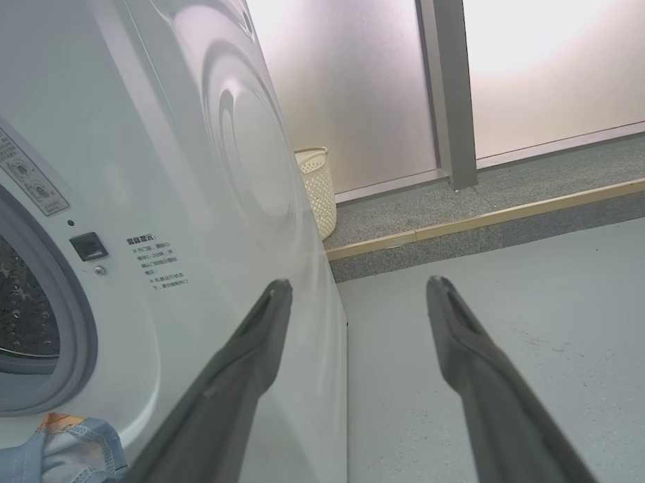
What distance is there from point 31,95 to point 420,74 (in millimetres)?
1147

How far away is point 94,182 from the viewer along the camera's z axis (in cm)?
25.7

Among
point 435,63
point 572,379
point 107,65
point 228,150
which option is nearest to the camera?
point 107,65

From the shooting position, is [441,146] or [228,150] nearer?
[228,150]

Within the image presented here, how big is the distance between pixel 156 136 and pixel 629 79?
150.3 cm

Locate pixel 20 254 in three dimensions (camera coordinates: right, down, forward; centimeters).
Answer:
(-25.1, 1.0, 30.6)

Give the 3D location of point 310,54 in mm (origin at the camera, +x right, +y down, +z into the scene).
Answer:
(-40, -616, 1139)

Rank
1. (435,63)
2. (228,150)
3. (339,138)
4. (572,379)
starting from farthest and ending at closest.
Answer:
(339,138) → (435,63) → (572,379) → (228,150)

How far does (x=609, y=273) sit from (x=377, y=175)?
0.798m

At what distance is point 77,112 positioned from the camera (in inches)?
9.30

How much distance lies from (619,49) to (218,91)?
4.494ft

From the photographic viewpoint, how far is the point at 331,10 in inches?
42.45

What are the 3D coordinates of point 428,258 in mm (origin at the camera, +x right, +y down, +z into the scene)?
(315, 53, 1004)

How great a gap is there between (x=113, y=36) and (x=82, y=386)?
1.148ft

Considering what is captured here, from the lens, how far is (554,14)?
0.999m

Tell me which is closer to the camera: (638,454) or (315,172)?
(638,454)

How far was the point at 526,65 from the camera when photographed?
1072 mm

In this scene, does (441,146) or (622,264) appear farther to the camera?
(441,146)

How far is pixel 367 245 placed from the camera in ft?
3.297

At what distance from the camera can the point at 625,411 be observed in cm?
48.1

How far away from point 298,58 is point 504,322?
1013 mm

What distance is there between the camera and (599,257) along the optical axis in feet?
2.605

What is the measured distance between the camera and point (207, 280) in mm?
290
